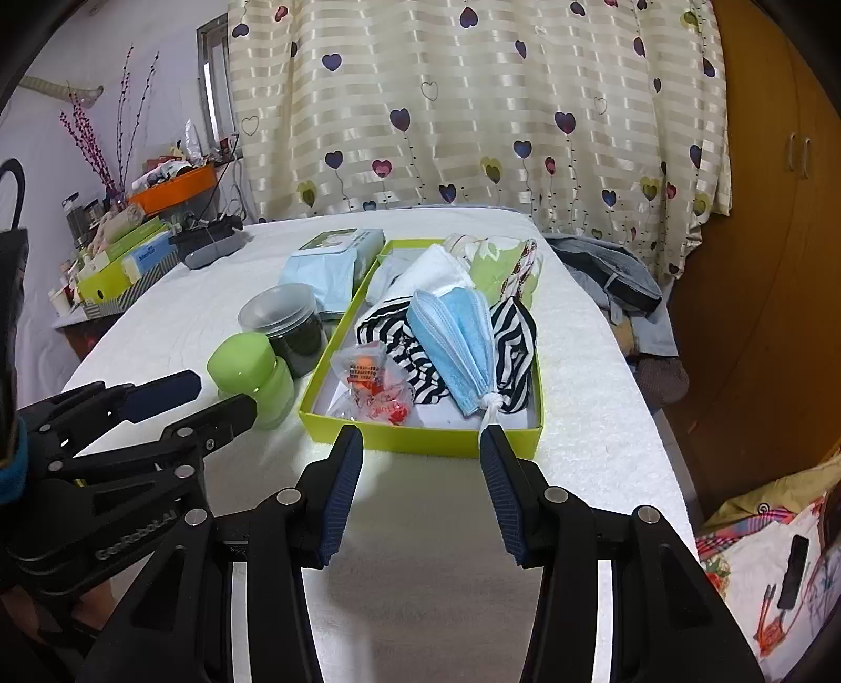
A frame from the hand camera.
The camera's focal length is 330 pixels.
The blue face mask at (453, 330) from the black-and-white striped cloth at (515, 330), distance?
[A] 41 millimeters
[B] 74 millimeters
A
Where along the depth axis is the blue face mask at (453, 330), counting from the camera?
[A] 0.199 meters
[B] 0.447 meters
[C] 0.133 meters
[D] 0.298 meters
A
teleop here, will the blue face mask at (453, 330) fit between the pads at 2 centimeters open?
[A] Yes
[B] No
B
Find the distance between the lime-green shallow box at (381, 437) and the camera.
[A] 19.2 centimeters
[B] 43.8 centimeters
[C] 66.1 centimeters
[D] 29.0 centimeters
A
